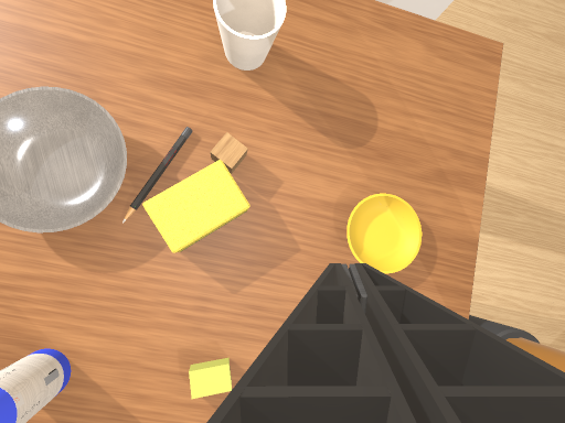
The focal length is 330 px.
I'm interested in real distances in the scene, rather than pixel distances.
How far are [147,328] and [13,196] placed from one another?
0.603 feet

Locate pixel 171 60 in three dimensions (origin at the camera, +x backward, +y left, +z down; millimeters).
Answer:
(-377, 125, -171)

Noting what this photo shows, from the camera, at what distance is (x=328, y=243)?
38.6 centimetres

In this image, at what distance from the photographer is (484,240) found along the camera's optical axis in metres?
1.425

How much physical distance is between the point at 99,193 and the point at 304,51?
284 millimetres

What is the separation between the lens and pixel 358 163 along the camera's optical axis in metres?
0.402

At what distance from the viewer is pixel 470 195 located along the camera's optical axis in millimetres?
424

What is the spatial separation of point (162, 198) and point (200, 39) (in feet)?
0.652

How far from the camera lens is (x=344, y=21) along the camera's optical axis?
1.374 ft

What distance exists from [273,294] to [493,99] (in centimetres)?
38.6

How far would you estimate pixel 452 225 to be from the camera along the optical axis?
0.415 metres

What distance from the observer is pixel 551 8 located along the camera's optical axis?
5.286 feet

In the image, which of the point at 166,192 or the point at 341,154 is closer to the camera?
the point at 166,192

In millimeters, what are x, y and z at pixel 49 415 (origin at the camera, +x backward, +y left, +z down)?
(-323, 226, 198)

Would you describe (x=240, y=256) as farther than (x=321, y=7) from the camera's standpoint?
No

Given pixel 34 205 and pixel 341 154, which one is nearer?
pixel 34 205

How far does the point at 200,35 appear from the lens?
0.386 metres

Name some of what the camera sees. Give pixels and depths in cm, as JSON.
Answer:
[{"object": "pencil", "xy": [158, 172], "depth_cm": 35.5}, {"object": "sponge", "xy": [196, 206], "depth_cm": 32.6}, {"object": "bowl", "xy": [384, 232], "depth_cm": 39.5}, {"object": "cup", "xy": [252, 24], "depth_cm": 38.0}, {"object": "block", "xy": [228, 152], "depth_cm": 34.9}]
